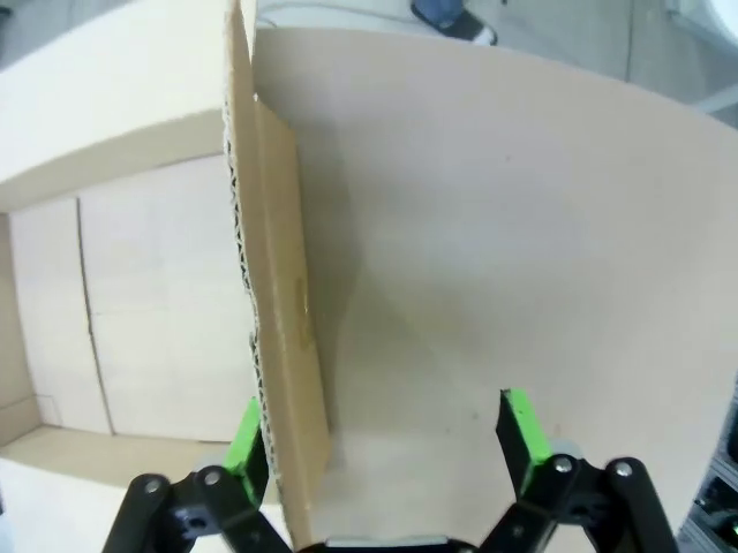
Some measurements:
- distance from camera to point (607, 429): 0.319 metres
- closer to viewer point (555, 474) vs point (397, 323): point (555, 474)
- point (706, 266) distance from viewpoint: 0.298 metres
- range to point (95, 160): 0.254 metres
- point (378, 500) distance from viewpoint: 0.339 metres
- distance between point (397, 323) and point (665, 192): 0.262 metres
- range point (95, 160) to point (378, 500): 0.364 metres
